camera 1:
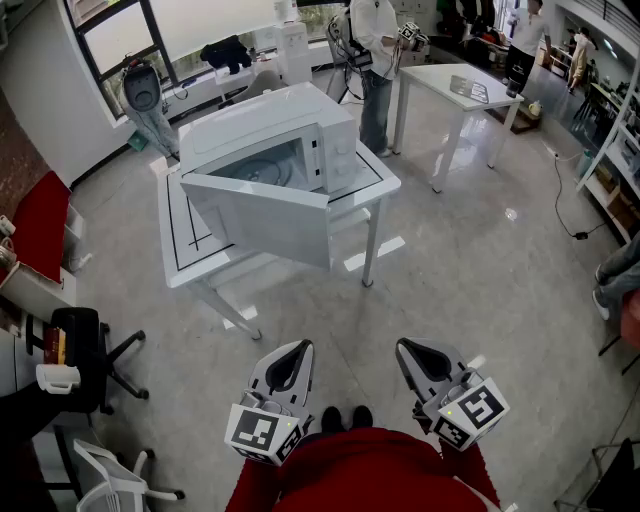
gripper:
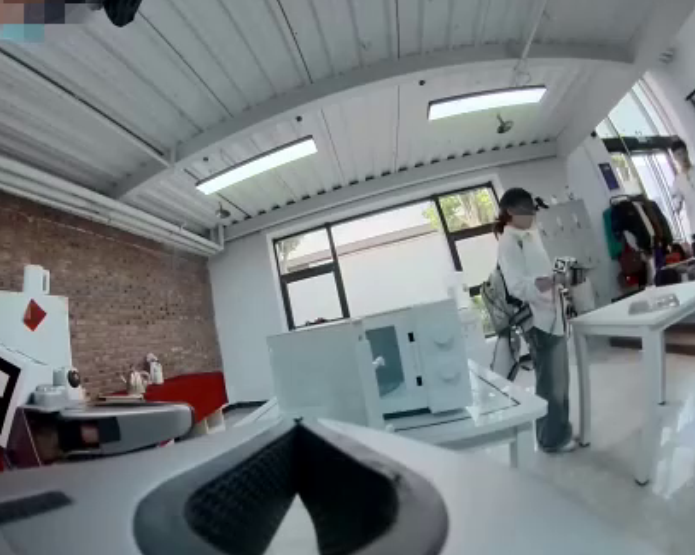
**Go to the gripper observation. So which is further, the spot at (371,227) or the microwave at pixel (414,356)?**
The spot at (371,227)

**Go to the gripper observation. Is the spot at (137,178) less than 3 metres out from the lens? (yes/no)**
Yes

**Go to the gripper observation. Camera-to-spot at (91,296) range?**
1.72 metres

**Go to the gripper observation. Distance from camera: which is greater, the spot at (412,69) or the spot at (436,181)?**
The spot at (436,181)

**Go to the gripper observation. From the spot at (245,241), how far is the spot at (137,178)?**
1.96 metres

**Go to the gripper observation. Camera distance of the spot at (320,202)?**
3.62 metres

